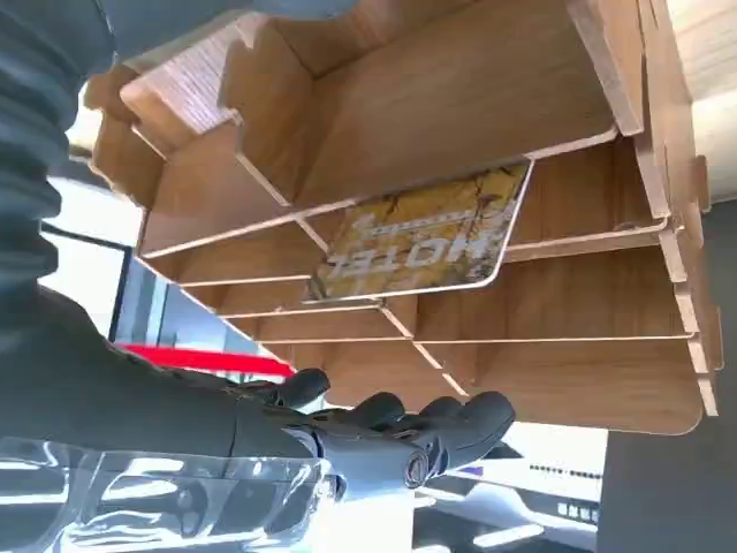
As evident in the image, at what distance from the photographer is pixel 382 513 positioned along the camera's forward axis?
3478mm

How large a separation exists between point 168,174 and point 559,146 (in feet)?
0.591

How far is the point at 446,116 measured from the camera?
0.130 metres

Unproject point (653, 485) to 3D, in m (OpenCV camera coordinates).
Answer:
(0.140, 0.103, 0.235)

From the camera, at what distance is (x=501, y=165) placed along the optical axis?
117 millimetres

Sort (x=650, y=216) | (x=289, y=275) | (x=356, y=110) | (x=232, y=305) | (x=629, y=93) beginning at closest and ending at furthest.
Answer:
(x=629, y=93)
(x=650, y=216)
(x=356, y=110)
(x=289, y=275)
(x=232, y=305)

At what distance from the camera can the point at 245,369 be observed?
126.0cm

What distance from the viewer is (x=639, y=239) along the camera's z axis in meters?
0.137

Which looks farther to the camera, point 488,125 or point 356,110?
point 356,110

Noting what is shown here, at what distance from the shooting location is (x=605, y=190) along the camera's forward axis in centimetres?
12.6

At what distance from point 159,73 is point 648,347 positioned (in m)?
0.223

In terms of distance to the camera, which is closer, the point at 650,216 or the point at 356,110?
the point at 650,216

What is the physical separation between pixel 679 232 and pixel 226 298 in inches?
7.83

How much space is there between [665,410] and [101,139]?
0.843 ft

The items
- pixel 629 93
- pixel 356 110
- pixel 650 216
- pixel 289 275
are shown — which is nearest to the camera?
pixel 629 93

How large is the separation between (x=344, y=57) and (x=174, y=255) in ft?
0.410

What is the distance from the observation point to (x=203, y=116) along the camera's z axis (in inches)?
8.35

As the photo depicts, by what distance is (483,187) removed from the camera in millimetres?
116

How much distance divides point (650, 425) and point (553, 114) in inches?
5.48

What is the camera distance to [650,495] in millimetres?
233

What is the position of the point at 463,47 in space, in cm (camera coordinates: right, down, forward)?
(2.6, -6.2, 13.4)

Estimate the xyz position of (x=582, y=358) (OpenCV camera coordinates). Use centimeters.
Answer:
(9.2, 3.6, 21.0)

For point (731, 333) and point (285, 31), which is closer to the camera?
point (285, 31)
